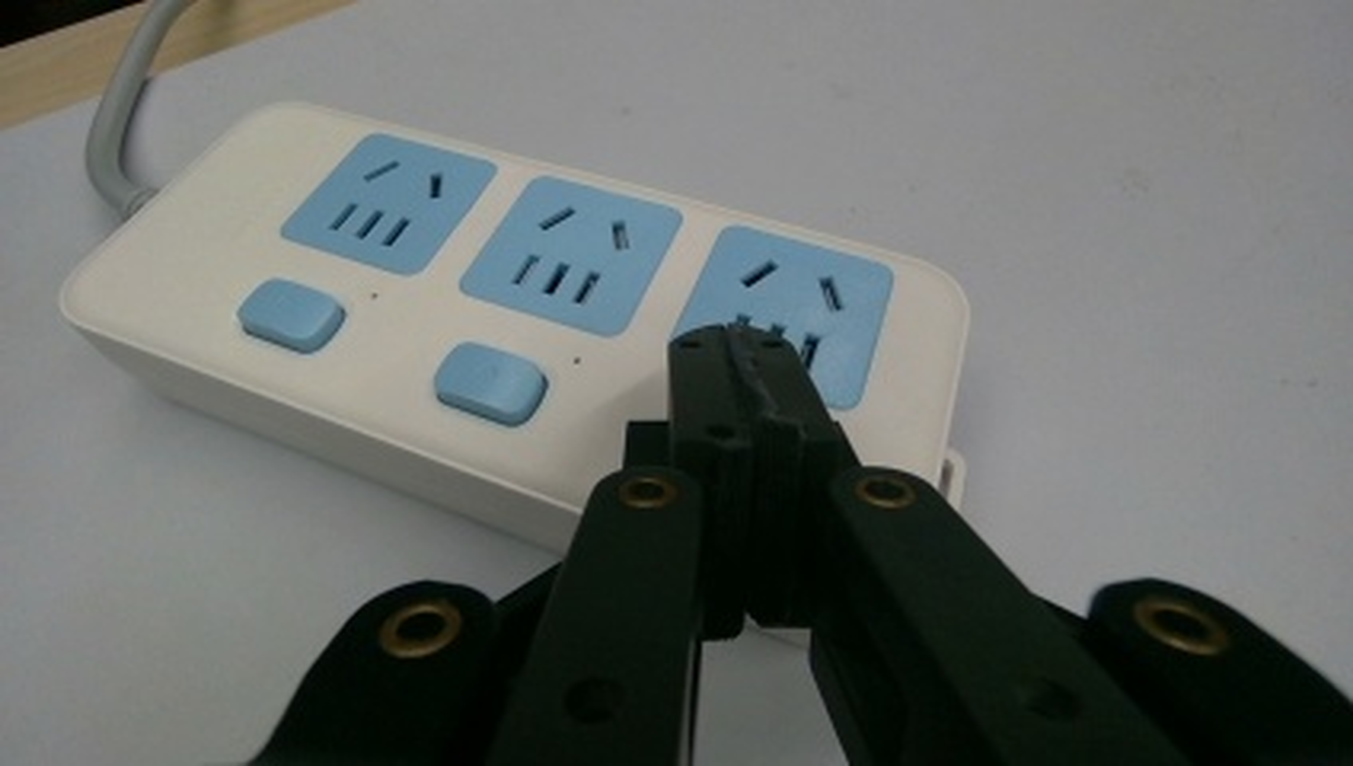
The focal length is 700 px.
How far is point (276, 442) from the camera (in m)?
0.146
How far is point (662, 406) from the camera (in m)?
0.111
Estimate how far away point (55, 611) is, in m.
0.129
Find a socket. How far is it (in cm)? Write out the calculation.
Location: (796, 288)
Edge pixels: (705, 265), (876, 344)
Size in the image = √((876 − 705)² + (344 − 265)²) = 188 px
Physical size ≈ 3.4 cm
Distance = focal length × physical size / size in the image = 700 × 3.4 / 188 = 12.7 cm
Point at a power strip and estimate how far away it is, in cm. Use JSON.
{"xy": [410, 295], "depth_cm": 13.0}
